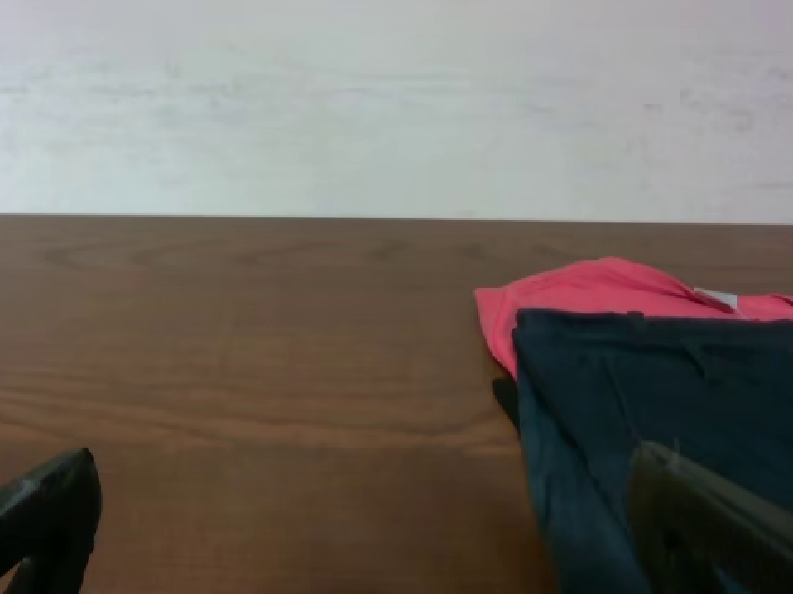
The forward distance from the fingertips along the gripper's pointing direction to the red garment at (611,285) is 0.352 m.
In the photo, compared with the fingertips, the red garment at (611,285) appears higher.
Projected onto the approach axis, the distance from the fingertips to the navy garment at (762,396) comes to 0.200 m.
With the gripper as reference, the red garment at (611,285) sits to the right.
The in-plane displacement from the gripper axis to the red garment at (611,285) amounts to 0.216 m to the right and 0.113 m down.
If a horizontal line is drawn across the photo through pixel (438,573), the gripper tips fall above it.
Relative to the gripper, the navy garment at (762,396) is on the right.
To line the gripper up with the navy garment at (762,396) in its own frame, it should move 0.246 m to the right and 0.121 m down.
